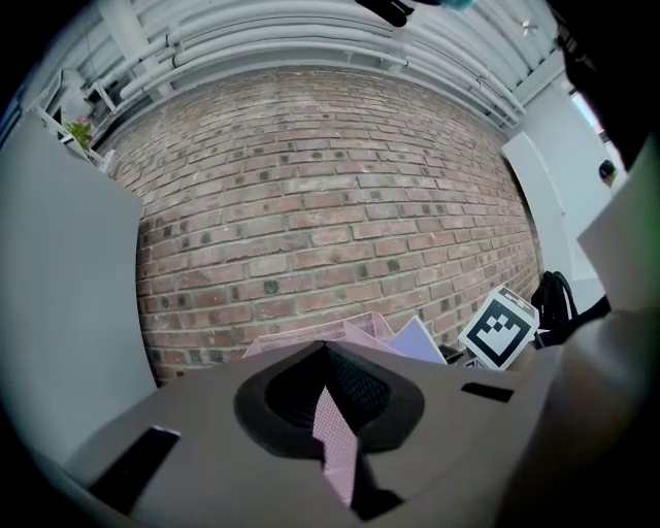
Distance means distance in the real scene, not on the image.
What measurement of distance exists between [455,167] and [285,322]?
3.303 ft

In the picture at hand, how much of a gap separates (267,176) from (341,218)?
275 millimetres

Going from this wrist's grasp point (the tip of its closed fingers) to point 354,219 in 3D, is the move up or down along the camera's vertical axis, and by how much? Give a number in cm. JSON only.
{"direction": "up", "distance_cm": 18.8}

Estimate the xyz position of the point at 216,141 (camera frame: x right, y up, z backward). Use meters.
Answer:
(-0.443, 0.479, -0.438)

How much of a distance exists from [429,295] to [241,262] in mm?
592

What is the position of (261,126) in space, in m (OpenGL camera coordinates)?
(-0.266, 0.543, -0.469)

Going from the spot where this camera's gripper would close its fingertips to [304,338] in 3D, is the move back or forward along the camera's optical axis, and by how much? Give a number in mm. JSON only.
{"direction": "forward", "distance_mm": 261}

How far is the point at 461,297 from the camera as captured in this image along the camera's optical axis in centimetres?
48.1

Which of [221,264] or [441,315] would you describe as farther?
[441,315]

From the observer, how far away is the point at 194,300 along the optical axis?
0.366 metres

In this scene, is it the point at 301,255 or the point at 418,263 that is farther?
the point at 418,263

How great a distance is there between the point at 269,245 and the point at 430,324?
0.567 m

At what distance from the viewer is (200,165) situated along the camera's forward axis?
418 mm

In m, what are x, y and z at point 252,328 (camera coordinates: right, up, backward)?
(-0.208, -0.178, -0.381)

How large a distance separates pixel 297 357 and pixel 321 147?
61.8 cm

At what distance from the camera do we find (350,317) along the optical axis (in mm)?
418

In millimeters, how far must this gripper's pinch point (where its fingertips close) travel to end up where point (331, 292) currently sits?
313

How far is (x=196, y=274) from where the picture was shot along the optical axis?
376 mm

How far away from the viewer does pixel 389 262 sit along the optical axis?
0.456m

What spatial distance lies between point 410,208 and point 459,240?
0.255m

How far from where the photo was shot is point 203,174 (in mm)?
416

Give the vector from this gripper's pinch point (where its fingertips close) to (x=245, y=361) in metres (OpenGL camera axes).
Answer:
(-0.054, -0.001, 0.038)

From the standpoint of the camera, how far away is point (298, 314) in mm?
403

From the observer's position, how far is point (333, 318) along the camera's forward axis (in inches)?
16.21

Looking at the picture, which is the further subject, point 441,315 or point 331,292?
point 441,315
